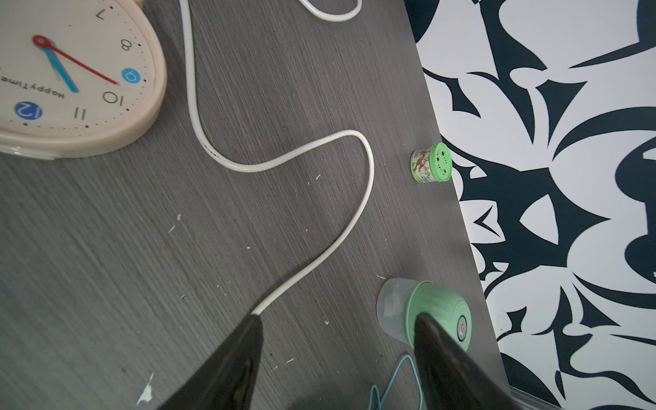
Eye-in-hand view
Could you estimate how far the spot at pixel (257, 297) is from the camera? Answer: Approximately 24.0 cm
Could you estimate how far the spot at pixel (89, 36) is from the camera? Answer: Approximately 15.0 cm
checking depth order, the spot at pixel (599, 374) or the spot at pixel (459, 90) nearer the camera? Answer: The spot at pixel (459, 90)
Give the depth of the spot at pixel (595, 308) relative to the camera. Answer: Approximately 52.1 cm
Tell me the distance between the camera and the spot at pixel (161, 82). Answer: Approximately 17.2 cm
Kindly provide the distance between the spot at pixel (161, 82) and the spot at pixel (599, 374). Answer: Approximately 103.1 cm
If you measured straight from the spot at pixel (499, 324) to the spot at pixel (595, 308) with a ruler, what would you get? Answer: Approximately 24.0 cm
